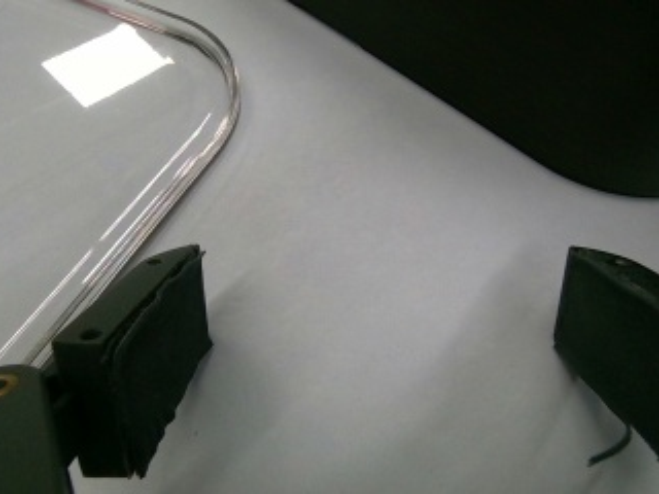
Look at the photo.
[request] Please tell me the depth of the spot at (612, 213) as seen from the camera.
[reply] 11.7 centimeters.
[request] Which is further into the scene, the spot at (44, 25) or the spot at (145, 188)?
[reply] The spot at (44, 25).
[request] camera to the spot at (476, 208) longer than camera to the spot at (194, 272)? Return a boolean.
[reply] True
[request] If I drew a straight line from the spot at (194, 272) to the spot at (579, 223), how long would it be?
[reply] 9.7 centimeters.
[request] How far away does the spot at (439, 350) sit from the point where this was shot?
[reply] 10.1 centimeters.
